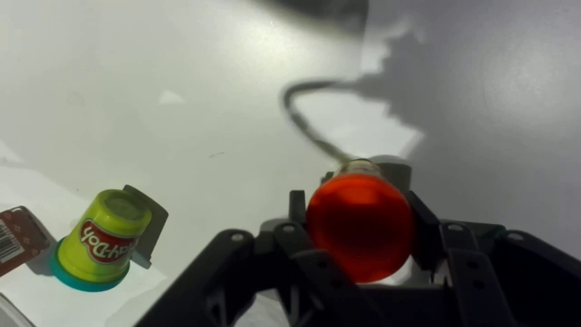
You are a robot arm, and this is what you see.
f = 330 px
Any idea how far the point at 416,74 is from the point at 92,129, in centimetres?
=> 22.0
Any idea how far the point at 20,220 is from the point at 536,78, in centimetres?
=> 36.9
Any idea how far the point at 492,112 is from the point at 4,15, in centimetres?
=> 31.4
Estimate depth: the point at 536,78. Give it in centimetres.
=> 17.5
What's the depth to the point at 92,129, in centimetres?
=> 23.8
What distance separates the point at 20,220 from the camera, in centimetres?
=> 26.7
